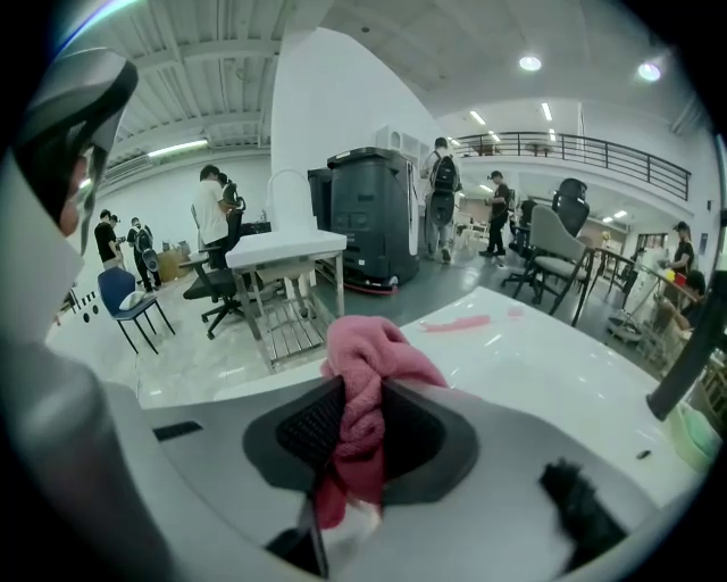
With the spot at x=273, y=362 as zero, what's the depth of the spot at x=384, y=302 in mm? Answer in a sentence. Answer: The extra depth of the spot at x=384, y=302 over the spot at x=273, y=362 is 426 mm.
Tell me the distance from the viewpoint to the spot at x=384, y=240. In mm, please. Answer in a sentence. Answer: Relative to the camera, the spot at x=384, y=240 sits at a depth of 1115 mm.
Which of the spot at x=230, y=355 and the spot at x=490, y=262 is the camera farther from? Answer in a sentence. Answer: Looking at the spot at x=230, y=355 and the spot at x=490, y=262, the one further back is the spot at x=490, y=262.
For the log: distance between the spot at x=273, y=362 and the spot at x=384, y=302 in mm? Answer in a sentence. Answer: Measured in 3D, the distance from the spot at x=273, y=362 to the spot at x=384, y=302 is 775 mm.
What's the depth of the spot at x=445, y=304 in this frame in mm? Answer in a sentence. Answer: The estimated depth of the spot at x=445, y=304 from the camera is 1183 mm.
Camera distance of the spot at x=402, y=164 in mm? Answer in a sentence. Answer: The distance between the lens and the spot at x=402, y=164 is 992 mm.
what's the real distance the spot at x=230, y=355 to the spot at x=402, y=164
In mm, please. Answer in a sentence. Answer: Going straight from the spot at x=230, y=355 to the spot at x=402, y=164 covers 1857 mm.
